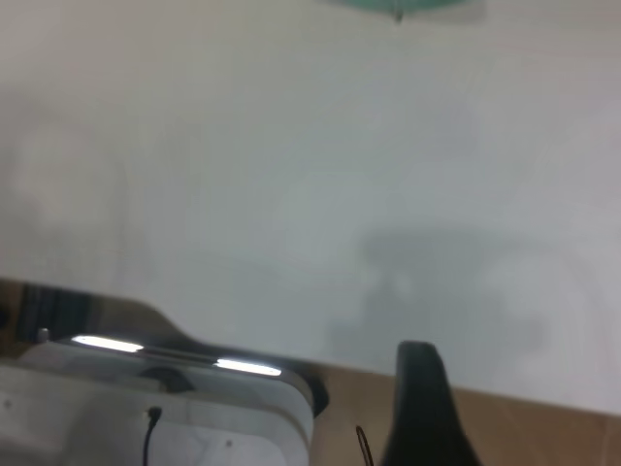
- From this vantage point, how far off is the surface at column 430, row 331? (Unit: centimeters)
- 45.8 cm
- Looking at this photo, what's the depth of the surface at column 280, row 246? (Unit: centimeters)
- 46.3 cm
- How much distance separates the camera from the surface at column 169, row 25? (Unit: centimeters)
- 46.7 cm
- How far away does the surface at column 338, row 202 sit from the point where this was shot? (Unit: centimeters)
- 46.1 cm
